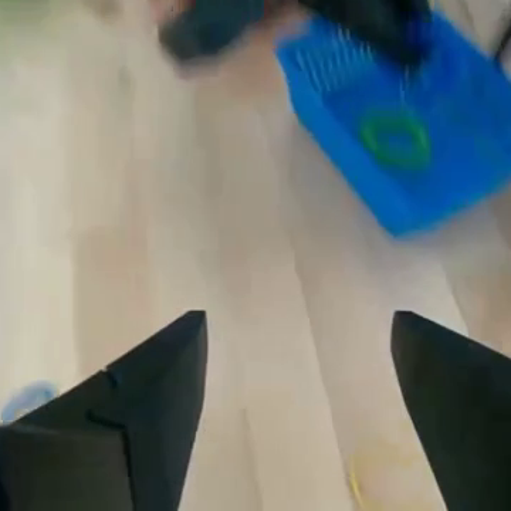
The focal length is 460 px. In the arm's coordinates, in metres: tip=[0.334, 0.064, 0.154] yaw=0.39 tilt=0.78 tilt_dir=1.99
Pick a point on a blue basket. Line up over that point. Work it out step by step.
Blue basket: pixel (432, 132)
Going straight down, the gripper lands at: (289, 405)
Gap right in the image ≈ 0.108 m
Gap up in the image ≈ 0.189 m
Image right, in the arm's axes = (cos(yaw), sin(yaw)) = (cos(0.39), sin(0.39)) = (0.925, 0.380)
Image up, in the arm's axes = (-sin(yaw), cos(yaw)) = (-0.380, 0.925)
Move = gap right × image right + gap up × image up = 0.108 × (0.925, 0.380) + 0.189 × (-0.380, 0.925) = (0.028, 0.216) m
Goal = tip + move = (0.334, 0.064) + (0.028, 0.216) = (0.362, 0.280) m
Length of the move = √(0.028² + 0.216²) = 0.218 m
Lined up to begin with (within 0.02 m)? 0.218 ≥ 0.02, so no
